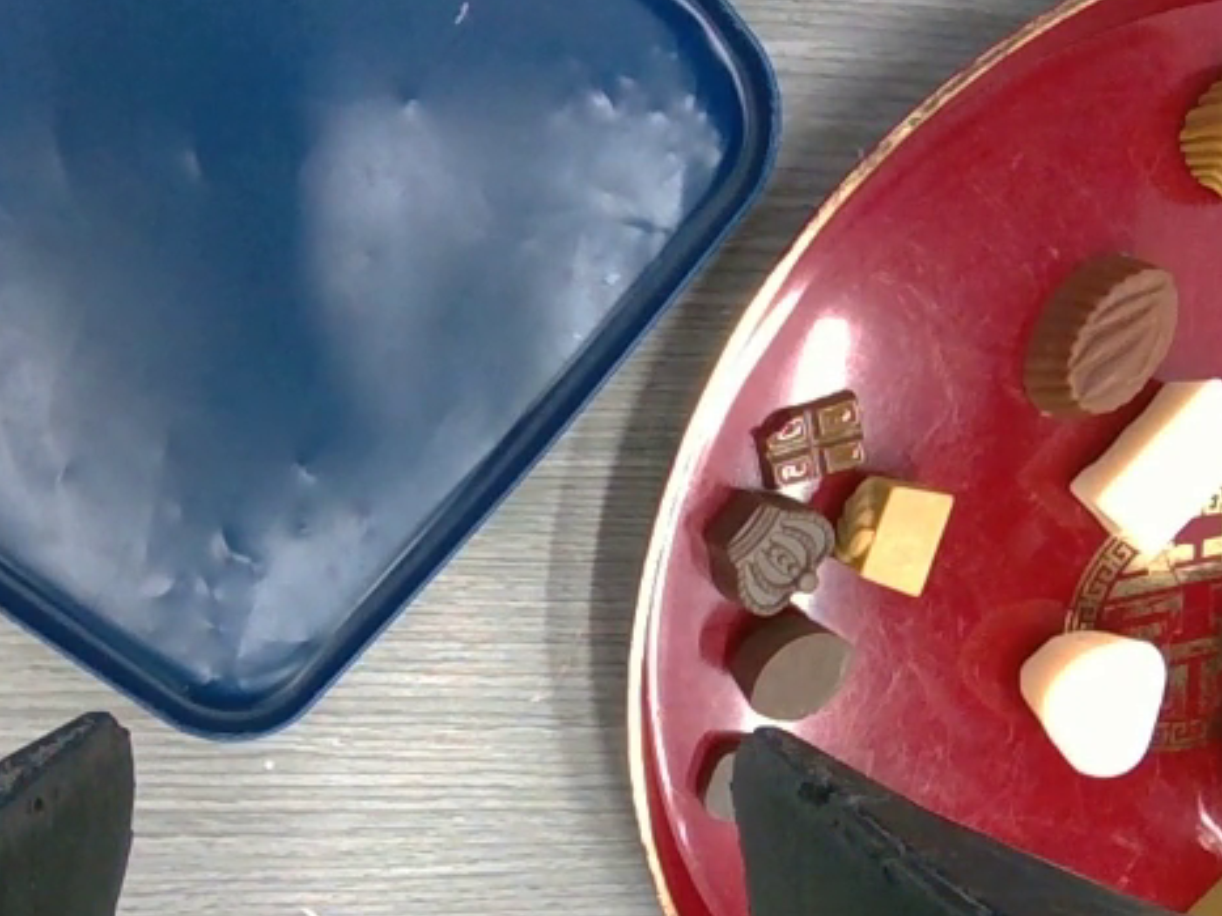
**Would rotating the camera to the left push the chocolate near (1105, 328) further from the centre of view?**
yes

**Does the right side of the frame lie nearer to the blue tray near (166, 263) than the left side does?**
no

